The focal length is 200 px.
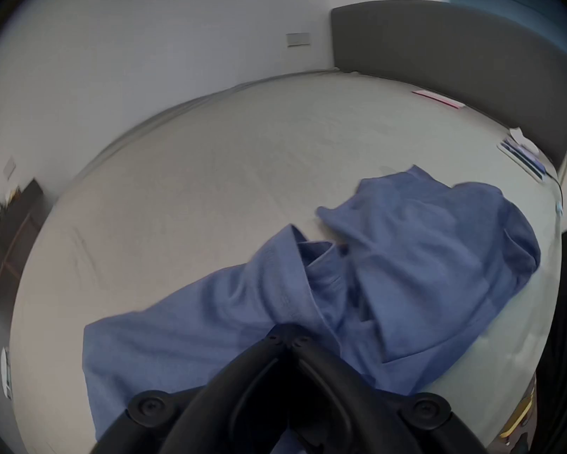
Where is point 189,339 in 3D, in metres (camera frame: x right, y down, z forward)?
(-0.075, 0.086, 0.129)

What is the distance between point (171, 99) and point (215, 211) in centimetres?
117.5

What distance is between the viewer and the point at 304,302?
11.6cm

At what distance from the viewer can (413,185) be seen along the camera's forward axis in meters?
0.198

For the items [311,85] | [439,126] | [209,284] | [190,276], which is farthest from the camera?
[311,85]

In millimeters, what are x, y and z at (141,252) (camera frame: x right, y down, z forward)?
(-174, 28, 204)

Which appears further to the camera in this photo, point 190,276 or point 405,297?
point 190,276

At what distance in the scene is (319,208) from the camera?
0.632 ft

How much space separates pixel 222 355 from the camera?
12.1cm

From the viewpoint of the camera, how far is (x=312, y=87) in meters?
0.656

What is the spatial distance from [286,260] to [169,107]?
129.7cm

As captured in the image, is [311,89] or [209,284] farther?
[311,89]

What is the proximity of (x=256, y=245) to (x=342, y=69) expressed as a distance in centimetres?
151.8

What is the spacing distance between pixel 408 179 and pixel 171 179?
36.0 centimetres

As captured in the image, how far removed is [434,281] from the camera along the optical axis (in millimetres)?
116

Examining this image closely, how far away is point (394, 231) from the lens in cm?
15.3

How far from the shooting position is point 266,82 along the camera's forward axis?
35.90 inches

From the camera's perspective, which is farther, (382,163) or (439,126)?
(439,126)

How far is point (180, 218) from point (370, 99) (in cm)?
58.2

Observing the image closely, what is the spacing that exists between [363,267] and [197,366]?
14.9cm

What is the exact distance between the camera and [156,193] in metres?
0.287

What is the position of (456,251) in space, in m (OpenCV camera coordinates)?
(0.144, 0.018, 0.125)

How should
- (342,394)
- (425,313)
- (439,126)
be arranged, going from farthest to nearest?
1. (439,126)
2. (425,313)
3. (342,394)
